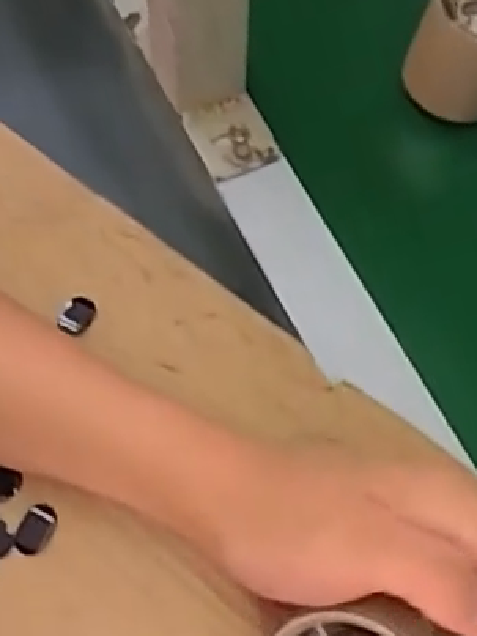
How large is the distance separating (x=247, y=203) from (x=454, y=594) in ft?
0.781

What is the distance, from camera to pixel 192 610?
1.184 feet

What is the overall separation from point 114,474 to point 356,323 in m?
0.199

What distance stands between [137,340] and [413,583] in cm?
18.3

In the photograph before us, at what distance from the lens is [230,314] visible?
16.52 inches

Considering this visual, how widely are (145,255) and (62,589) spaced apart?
0.501 feet

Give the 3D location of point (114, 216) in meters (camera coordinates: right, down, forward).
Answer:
(-0.060, -0.049, 0.436)

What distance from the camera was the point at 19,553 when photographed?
37.2 cm

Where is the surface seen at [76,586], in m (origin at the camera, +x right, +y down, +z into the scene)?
(-0.065, 0.107, 0.367)

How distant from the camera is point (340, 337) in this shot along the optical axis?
496 millimetres

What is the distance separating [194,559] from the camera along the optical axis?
1.207ft

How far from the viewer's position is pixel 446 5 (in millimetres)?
446

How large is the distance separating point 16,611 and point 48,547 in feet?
0.088

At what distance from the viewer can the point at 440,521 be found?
0.288 meters

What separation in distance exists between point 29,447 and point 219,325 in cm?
11.2

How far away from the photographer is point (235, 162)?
45.6 centimetres

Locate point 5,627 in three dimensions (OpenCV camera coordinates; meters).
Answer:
(-0.091, 0.121, 0.361)

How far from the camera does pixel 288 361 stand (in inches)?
16.14
